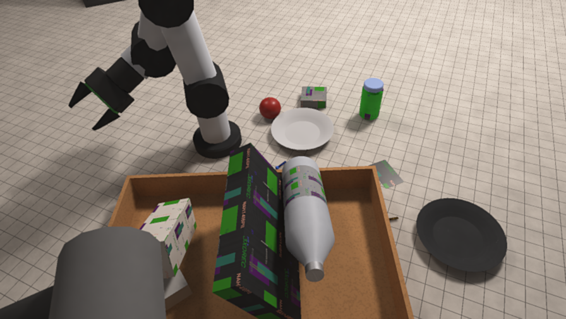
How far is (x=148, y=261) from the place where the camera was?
0.26m

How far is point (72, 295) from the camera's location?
224mm

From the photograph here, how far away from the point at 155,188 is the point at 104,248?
679mm

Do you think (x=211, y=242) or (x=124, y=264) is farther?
(x=211, y=242)

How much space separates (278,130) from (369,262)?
46.1 centimetres

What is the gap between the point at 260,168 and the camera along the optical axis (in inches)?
29.31

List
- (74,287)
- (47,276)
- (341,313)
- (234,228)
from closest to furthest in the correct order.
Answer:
(74,287)
(234,228)
(341,313)
(47,276)

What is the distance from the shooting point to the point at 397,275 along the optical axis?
673 millimetres

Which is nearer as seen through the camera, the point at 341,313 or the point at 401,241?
the point at 341,313

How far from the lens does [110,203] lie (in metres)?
0.91

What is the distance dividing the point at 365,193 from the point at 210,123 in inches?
17.14

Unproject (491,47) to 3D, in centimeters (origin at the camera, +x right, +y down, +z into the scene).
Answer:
(77.2, -41.2, 132.5)

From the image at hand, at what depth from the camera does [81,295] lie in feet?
0.73

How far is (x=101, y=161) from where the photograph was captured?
101.6cm

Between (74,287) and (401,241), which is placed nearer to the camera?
(74,287)

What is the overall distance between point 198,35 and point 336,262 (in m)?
0.58

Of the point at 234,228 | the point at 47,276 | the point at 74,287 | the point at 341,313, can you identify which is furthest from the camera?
the point at 47,276

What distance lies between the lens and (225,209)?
2.162 ft

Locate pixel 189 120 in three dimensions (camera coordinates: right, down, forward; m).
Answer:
(-0.292, -0.122, 1.121)

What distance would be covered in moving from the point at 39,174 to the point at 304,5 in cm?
126.4

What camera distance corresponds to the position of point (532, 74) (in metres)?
1.20

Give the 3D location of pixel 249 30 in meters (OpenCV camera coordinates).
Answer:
(-0.140, -0.545, 1.512)

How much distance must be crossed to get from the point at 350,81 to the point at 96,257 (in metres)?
1.10
